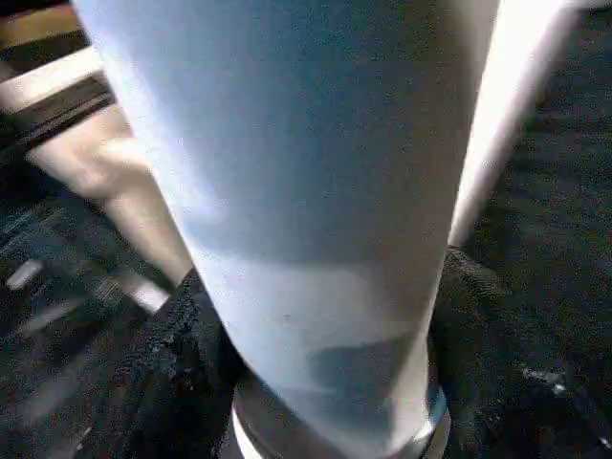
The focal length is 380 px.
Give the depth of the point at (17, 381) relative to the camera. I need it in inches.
About 6.0 inches.
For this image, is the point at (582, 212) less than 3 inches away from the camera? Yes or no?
No
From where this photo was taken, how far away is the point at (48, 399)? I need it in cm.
Estimated at 14.5 centimetres.
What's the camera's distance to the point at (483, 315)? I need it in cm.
Its depth is about 7.4 centimetres.
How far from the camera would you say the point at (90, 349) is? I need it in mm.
Maybe 158 millimetres.
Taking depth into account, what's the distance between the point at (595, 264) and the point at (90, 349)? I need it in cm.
Around 21.3 centimetres, point to point.
